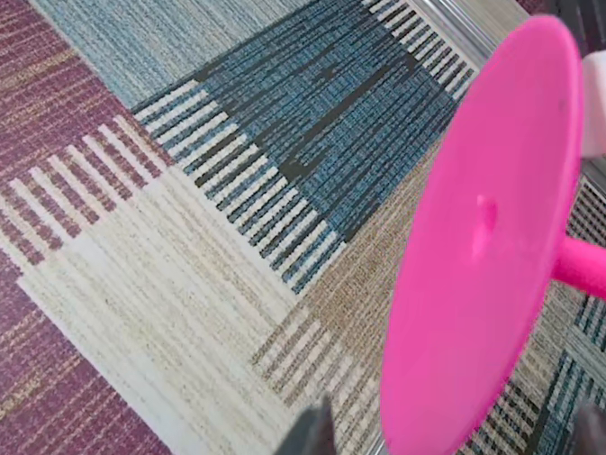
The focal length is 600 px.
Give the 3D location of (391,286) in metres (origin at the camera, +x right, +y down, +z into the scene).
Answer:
(0.090, 0.053, 0.619)

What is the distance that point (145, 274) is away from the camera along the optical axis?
0.536 meters

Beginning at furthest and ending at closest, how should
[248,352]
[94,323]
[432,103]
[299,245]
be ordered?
[432,103], [299,245], [248,352], [94,323]

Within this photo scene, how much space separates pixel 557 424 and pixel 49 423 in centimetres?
44.9

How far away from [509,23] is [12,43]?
553 mm

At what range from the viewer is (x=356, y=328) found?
0.586 metres

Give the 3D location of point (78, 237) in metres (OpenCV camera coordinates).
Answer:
(-0.161, 0.000, 0.527)

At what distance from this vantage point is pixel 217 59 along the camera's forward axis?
633mm

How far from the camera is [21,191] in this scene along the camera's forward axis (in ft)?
1.716

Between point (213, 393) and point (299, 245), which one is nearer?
point (213, 393)

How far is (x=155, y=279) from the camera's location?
53.8 centimetres

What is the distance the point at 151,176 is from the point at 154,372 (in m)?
0.149

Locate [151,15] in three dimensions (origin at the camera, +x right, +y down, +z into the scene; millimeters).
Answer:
(-144, -197, 621)

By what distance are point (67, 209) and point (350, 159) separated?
258 millimetres

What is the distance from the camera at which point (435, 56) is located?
30.13 inches

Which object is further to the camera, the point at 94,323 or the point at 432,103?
the point at 432,103

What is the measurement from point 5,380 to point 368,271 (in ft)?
0.937

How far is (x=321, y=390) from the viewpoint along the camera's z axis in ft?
1.822

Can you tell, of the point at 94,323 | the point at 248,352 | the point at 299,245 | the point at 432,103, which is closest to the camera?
the point at 94,323

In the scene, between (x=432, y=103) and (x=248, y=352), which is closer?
(x=248, y=352)

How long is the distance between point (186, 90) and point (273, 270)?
180 millimetres

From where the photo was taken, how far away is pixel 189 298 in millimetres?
542

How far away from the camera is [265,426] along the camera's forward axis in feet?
1.739
